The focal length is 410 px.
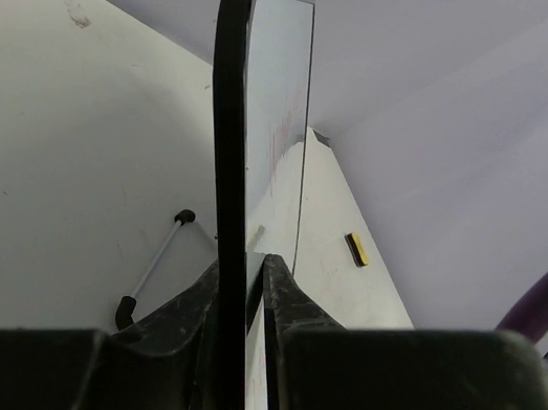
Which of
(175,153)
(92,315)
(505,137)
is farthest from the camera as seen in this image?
(505,137)

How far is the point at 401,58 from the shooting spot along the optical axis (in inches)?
34.97

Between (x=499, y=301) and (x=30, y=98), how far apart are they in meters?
1.07

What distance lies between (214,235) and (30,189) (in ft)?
0.64

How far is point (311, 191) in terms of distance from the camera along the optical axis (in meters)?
0.80

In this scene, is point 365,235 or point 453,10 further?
point 365,235

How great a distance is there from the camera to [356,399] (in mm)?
31

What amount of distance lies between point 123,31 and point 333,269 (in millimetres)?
477

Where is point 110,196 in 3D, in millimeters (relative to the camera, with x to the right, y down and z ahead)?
(-131, -7, 325)

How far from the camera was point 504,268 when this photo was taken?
1.01 metres

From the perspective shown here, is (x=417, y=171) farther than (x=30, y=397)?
Yes

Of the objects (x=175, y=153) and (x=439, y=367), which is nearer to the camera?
(x=439, y=367)

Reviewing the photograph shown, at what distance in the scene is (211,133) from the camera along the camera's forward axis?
0.53 metres

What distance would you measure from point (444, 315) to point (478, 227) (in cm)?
24.0

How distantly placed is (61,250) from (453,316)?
101.7 cm

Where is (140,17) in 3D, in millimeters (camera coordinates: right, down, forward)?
(-165, -233, 510)

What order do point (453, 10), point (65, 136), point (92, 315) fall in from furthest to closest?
point (453, 10) > point (65, 136) > point (92, 315)

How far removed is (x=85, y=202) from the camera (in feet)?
0.98

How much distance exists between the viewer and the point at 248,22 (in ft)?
0.32

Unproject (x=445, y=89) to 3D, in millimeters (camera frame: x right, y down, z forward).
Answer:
(445, -300, 1079)

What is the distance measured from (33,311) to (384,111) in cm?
106.1

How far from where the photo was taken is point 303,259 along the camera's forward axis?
608 millimetres

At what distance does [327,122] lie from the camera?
3.536ft
